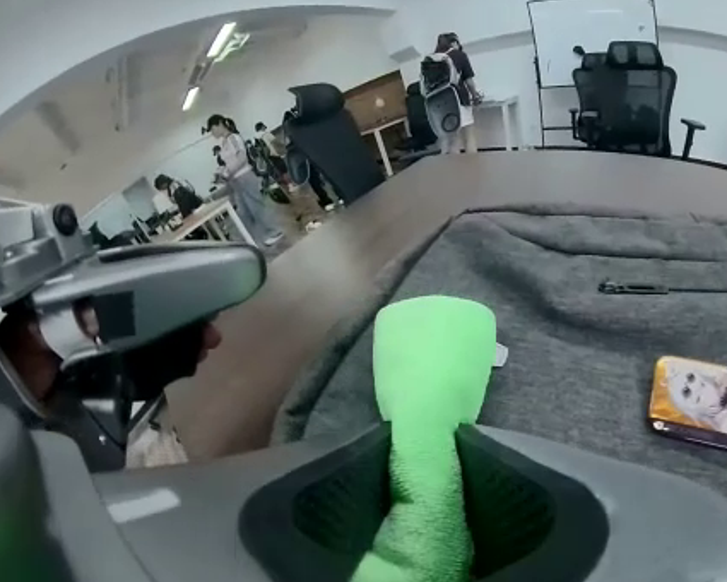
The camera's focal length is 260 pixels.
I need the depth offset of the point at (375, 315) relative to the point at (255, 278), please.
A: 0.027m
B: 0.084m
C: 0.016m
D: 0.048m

D

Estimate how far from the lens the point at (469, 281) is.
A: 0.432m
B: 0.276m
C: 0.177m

C

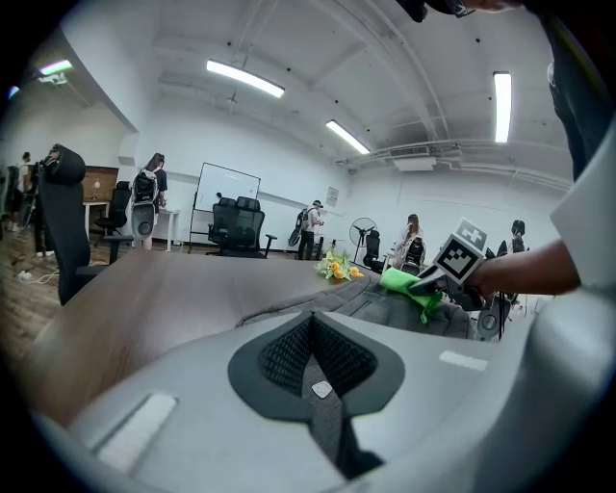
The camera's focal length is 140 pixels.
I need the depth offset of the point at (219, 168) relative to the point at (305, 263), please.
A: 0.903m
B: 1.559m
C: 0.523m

B

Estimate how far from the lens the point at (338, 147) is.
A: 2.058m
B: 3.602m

B

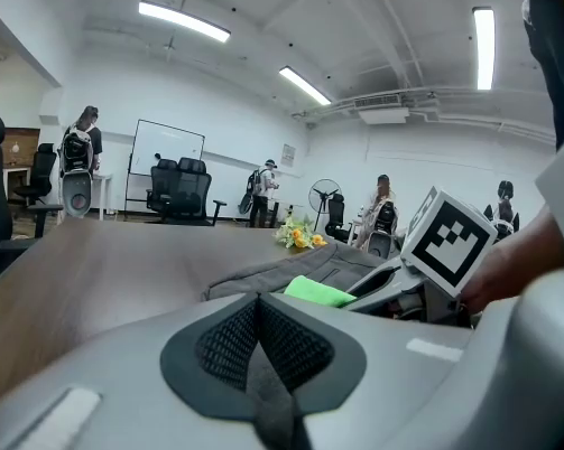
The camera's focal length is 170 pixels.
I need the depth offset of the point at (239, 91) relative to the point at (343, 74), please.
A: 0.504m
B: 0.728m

A

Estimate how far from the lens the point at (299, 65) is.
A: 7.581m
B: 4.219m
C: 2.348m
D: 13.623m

C

